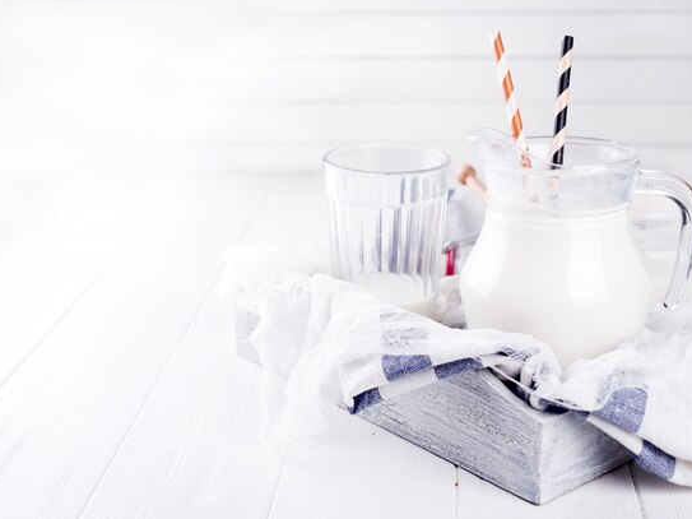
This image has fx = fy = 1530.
Q1. Give your best guess for how wide the orange striped straw at [509, 96] is.
A1. My estimate is 0.6 cm.

Q2. Give your best guess for how wide the empty drinking glass at [388, 219] is.
A2. My estimate is 7.5 cm.

Q3. I'd like the distance from the camera to the empty drinking glass at [388, 219].
A3. It's roughly 99.2 cm from the lens.

